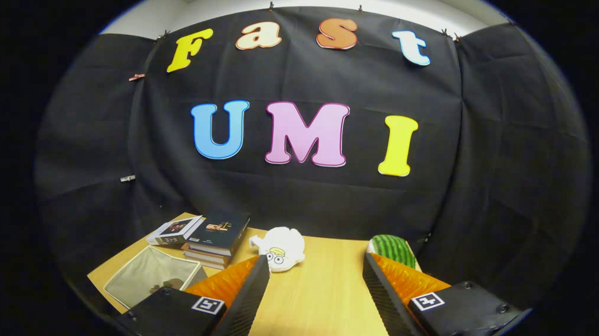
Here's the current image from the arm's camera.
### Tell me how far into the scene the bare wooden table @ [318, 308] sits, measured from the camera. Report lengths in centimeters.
I'd estimate 38.9 cm.

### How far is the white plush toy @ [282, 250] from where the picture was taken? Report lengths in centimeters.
56.4 cm or so.

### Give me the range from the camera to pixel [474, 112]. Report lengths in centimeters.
It's 63.6 cm away.

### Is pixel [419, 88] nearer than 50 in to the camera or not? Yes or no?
yes

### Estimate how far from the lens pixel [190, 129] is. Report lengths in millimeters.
The camera is 915 mm from pixel [190, 129].

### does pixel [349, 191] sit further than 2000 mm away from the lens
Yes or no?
no

